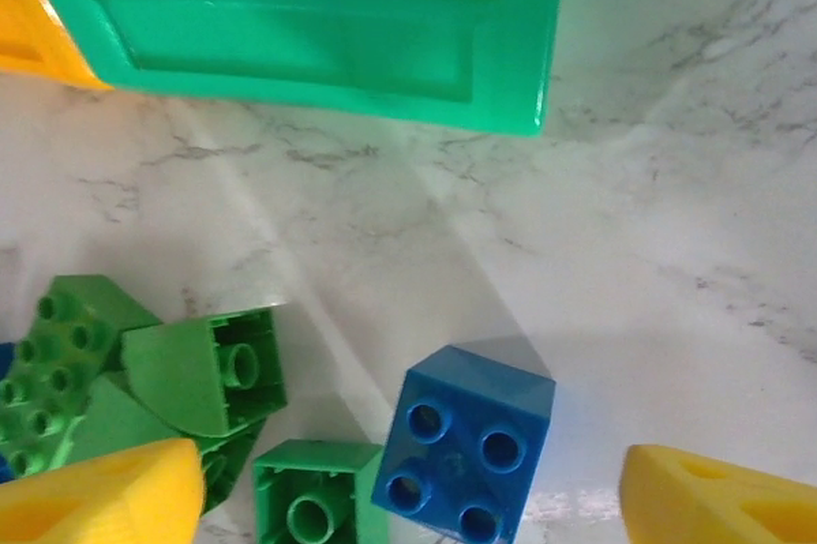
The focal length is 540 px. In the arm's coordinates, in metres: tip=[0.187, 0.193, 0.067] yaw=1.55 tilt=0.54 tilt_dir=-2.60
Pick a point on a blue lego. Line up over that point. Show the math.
Blue lego: pixel (464, 468)
Spot straight below the gripper: (441, 440)
Offset right in the image: about 0.004 m
Offset up in the image: about -0.007 m
Image right, in the arm's axes = (cos(yaw), sin(yaw)) = (cos(1.55), sin(1.55)) = (0.021, 1.000)
Image up, in the arm's axes = (-sin(yaw), cos(yaw)) = (-1.000, 0.021)
Move = offset right * image right + offset up * image up = 0.004 * (0.021, 1.000) + (-0.007) * (-1.000, 0.021) = (0.007, 0.004) m
Goal = tip + move = (0.187, 0.193) + (0.007, 0.004) = (0.194, 0.197) m
Distance to move = sqrt(0.007^2 + 0.004^2) = 0.008 m
Lined up before moving (within 0.02 m)? 0.008 < 0.02, so yes
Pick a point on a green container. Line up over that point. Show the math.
Green container: pixel (314, 29)
Spot straight below the gripper: (441, 440)
Offset right in the image: about -0.027 m
Offset up in the image: about 0.087 m
Image right, in the arm's axes = (cos(yaw), sin(yaw)) = (cos(1.55), sin(1.55)) = (0.021, 1.000)
Image up, in the arm's axes = (-sin(yaw), cos(yaw)) = (-1.000, 0.021)
Move = offset right * image right + offset up * image up = -0.027 * (0.021, 1.000) + 0.087 * (-1.000, 0.021) = (-0.088, -0.025) m
Goal = tip + move = (0.187, 0.193) + (-0.088, -0.025) = (0.099, 0.168) m
Distance to move = sqrt((-0.088)^2 + (-0.025)^2) = 0.091 m
Lined up before moving (within 0.02 m)? 0.091 >= 0.02, so no
